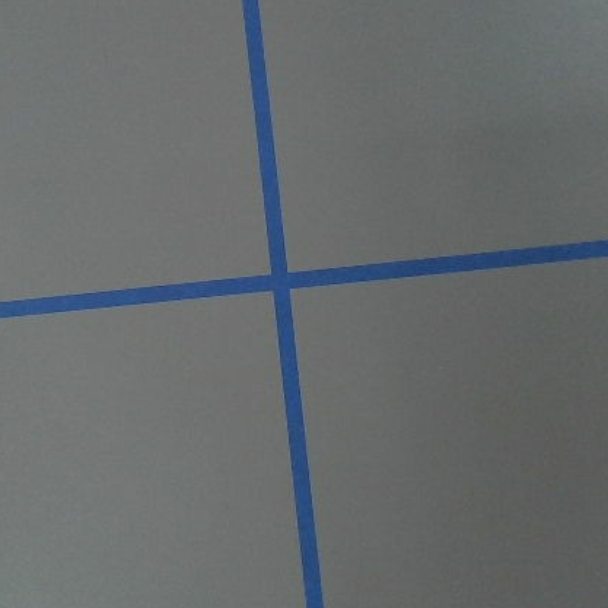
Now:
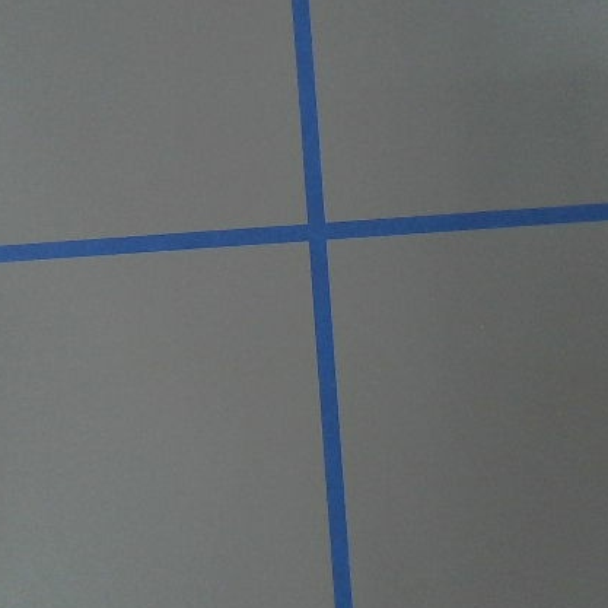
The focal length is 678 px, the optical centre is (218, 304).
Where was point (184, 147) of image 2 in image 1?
[152, 205]
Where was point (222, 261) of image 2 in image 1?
[191, 312]
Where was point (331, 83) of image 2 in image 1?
[289, 141]
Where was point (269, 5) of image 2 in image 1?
[228, 69]
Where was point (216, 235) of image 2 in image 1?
[185, 287]
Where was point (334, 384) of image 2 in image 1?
[302, 426]
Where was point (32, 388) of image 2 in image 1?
[13, 440]
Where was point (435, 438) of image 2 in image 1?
[400, 475]
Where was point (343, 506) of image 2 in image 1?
[314, 545]
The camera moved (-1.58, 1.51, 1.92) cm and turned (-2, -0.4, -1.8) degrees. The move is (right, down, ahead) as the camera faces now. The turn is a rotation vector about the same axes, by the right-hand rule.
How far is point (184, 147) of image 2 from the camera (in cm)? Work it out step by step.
Match in image 1: (152, 205)
Lens distortion: small
Without the rotation = (152, 205) rotated by (2, 0.4, 1.8) degrees = (160, 179)
Shift in y = 179 - 147 = 32 px
Pixels from centre = 179 - 304 = -125 px
Depth = (focal length * move down - pixels from centre * move ahead) / shift = (678 * 1.51 - (-125) * 1.92) / 32 = (1023.78 - (-240)) / 32 = 1263.78 / 32 = 39.5 cm
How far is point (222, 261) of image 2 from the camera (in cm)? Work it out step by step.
Match in image 1: (191, 312)
Lens distortion: small
Without the rotation = (191, 312) rotated by (2, 0.4, 1.8) degrees = (196, 288)
Shift in y = 288 - 261 = 27 px
Pixels from centre = 288 - 304 = -16 px
Depth = (focal length * move down - pixels from centre * move ahead) / shift = (678 * 1.51 - (-16) * 1.92) / 27 = (1023.78 - (-30.72)) / 27 = 1054.5 / 27 = 39.1 cm
